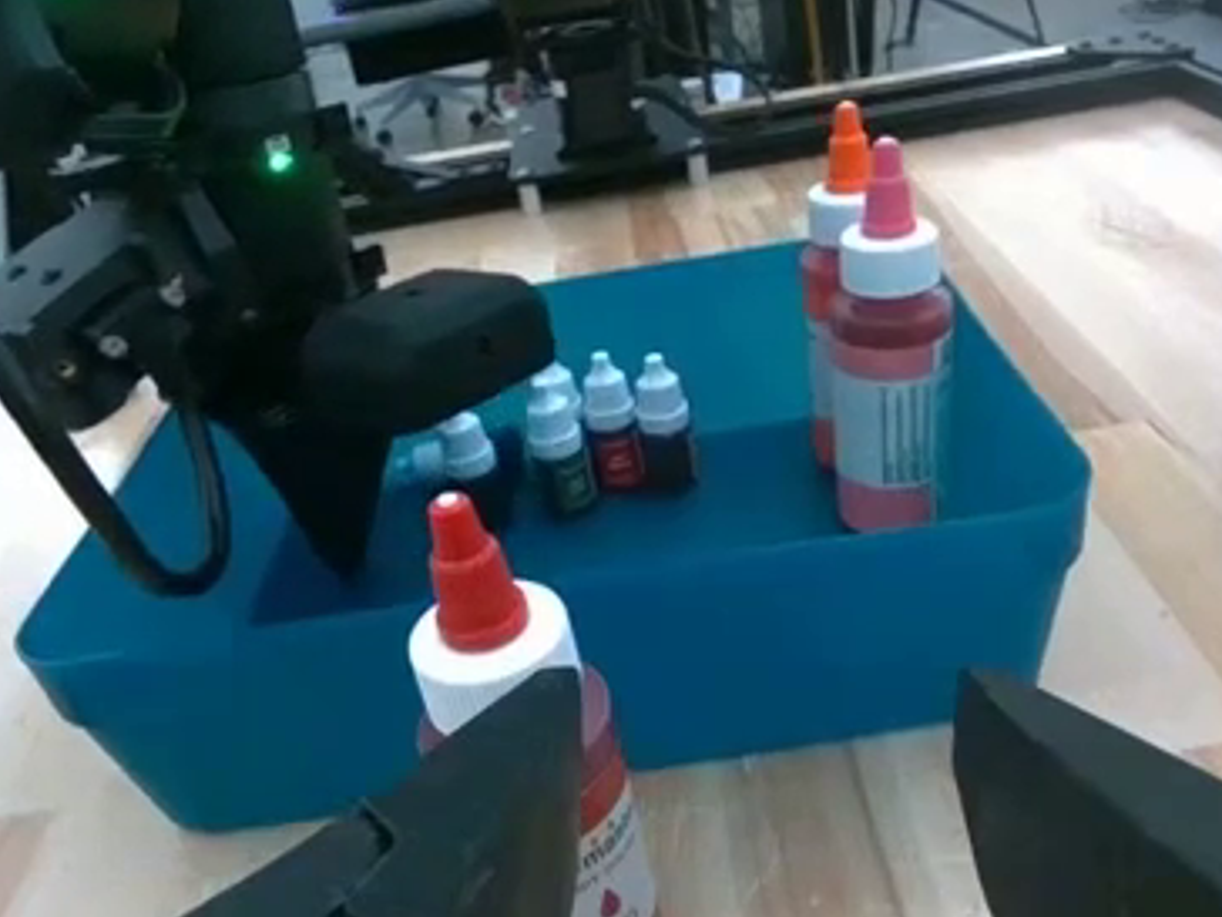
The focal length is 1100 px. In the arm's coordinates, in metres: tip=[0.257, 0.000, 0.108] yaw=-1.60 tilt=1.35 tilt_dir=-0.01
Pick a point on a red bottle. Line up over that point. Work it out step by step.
Red bottle: pixel (612, 905)
Where the gripper would land: below the image
Offset right in the image ≈ -0.032 m
Offset up in the image ≈ 0.051 m
Image right, in the arm's axes = (cos(yaw), sin(yaw)) = (cos(-1.60), sin(-1.60)) = (-0.029, -1.000)
Image up, in the arm's axes = (-sin(yaw), cos(yaw)) = (1.000, -0.029)
Move = offset right × image right + offset up × image up = -0.032 × (-0.029, -1.000) + 0.051 × (1.000, -0.029) = (0.052, 0.031) m
Target = tip + move = (0.257, 0.000) + (0.052, 0.031) = (0.309, 0.031) m
Length of the move = √(0.052² + 0.031²) = 0.061 m
Lined up before moving (within 0.02 m)? 0.061 ≥ 0.02, so no
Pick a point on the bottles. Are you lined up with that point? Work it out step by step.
Bottles: pixel (612, 451)
Where the gripper would land: below the image
Offset right in the image ≈ -0.041 m
Offset up in the image ≈ 0.251 m
Image right, in the arm's axes = (cos(yaw), sin(yaw)) = (cos(-1.60), sin(-1.60)) = (-0.029, -1.000)
Image up, in the arm's axes = (-sin(yaw), cos(yaw)) = (1.000, -0.029)
Move = offset right × image right + offset up × image up = -0.041 × (-0.029, -1.000) + 0.251 × (1.000, -0.029) = (0.252, 0.034) m
Target = tip + move = (0.257, 0.000) + (0.252, 0.034) = (0.509, 0.034) m
Length of the move = √(0.252² + 0.034²) = 0.254 m
Lined up (within 0.02 m)? 0.254 ≥ 0.02, so no
